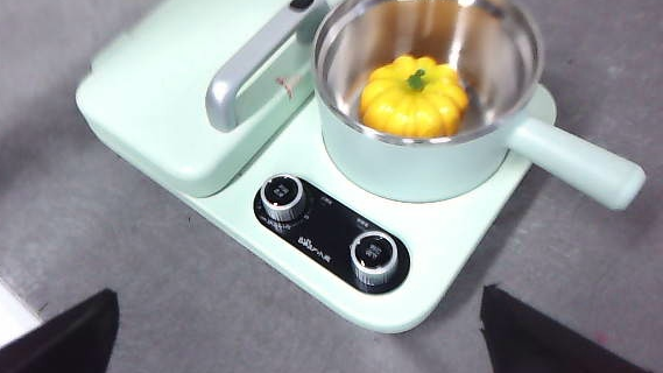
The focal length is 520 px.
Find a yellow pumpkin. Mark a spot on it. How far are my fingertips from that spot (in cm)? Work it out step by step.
Where the fingertips would meet: at (303, 305), depth ≈ 12.3 cm
Yellow pumpkin: at (414, 96), depth ≈ 38.6 cm
Forward = object depth - fingertip depth = 38.6 - 12.3 = 26.3 cm
Right of the fingertips ≈ 8.3 cm
Down from the fingertips ≈ -9.1 cm
Straight-line distance = sqrt(forward^2 + right^2 + down^2) = sqrt(26.3^2 + 8.3^2 + (-9.1)^2) = 29.0 cm
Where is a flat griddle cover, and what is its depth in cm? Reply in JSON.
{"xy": [174, 89], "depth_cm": 44.8}
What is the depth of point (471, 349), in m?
0.398
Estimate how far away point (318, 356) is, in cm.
40.8
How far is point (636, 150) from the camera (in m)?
0.462
